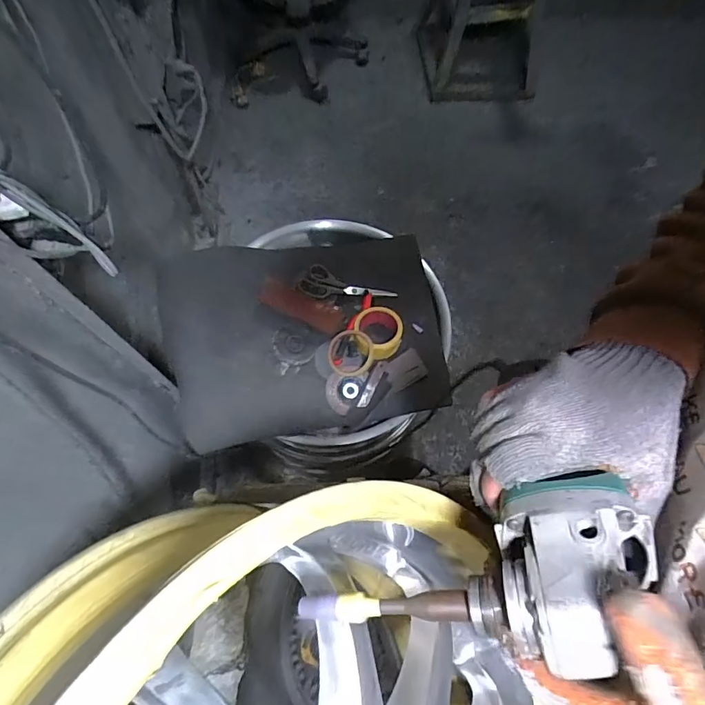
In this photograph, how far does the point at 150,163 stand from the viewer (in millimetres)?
1001

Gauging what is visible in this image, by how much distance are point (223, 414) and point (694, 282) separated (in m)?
0.676

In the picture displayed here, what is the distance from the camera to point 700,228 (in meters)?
0.310

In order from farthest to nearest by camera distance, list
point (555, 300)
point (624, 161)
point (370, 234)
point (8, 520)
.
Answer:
1. point (624, 161)
2. point (555, 300)
3. point (370, 234)
4. point (8, 520)

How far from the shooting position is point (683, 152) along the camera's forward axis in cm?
142.5

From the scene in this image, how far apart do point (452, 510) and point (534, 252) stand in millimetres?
1156

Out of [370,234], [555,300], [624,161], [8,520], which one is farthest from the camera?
[624,161]

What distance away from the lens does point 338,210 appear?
4.435 feet

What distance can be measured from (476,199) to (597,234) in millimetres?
373

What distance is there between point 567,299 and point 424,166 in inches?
22.57

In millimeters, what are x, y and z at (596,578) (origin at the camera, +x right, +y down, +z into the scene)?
(111, 102, 201)

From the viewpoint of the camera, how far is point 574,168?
1382mm

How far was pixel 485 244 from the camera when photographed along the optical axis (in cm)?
131.5

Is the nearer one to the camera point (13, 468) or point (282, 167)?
point (13, 468)

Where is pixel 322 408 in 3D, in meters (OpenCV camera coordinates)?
(-0.054, 0.100, 0.796)

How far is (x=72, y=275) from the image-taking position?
0.689 metres

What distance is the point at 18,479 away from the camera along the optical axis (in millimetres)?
483

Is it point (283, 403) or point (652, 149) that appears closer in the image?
point (283, 403)

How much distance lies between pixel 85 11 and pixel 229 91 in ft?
2.450

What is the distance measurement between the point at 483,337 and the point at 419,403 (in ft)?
1.726

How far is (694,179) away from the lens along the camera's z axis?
1.460 metres

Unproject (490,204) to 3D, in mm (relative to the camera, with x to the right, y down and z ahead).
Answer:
(422, -453, 1356)

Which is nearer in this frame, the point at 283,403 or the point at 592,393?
the point at 592,393
